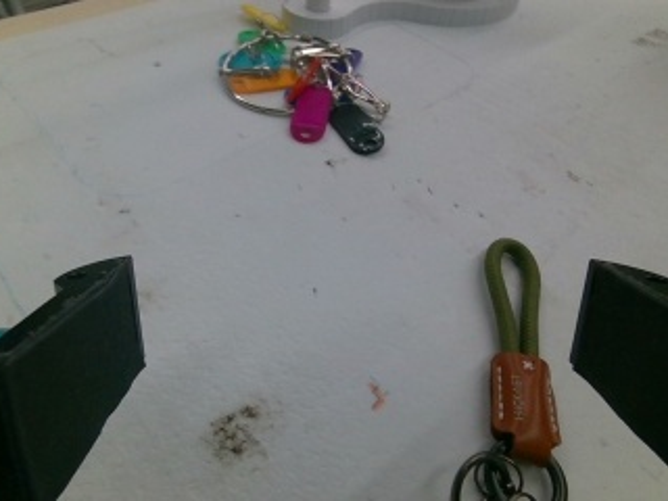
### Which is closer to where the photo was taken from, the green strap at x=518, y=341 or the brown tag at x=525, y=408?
brown tag

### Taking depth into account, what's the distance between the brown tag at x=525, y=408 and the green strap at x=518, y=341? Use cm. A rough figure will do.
3

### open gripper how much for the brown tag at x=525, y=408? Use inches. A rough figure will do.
1

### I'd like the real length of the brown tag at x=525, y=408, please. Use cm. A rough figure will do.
4

